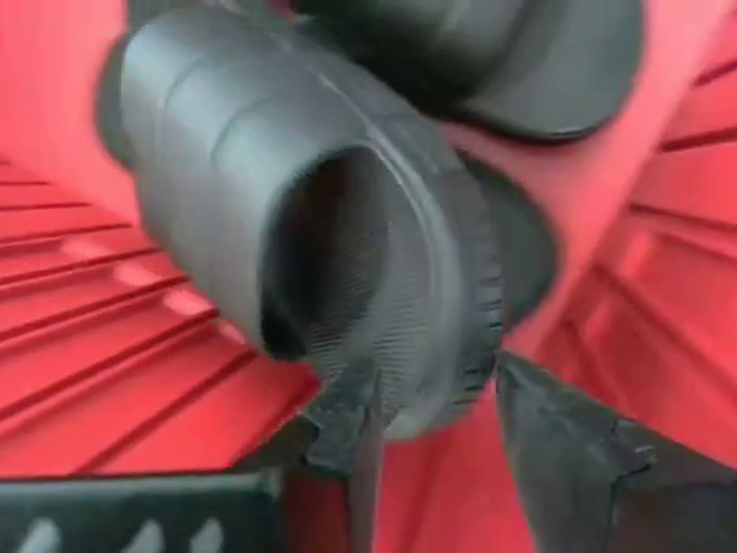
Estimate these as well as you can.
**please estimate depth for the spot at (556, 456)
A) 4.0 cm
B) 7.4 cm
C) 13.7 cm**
B

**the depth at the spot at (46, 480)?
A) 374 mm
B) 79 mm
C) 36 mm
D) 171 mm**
C

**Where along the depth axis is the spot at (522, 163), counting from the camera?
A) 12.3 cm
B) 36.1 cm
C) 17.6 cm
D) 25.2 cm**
D

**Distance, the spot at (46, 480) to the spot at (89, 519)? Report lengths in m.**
0.004 m

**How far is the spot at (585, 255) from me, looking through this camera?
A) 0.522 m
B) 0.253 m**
B

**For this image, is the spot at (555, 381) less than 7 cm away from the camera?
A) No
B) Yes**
A

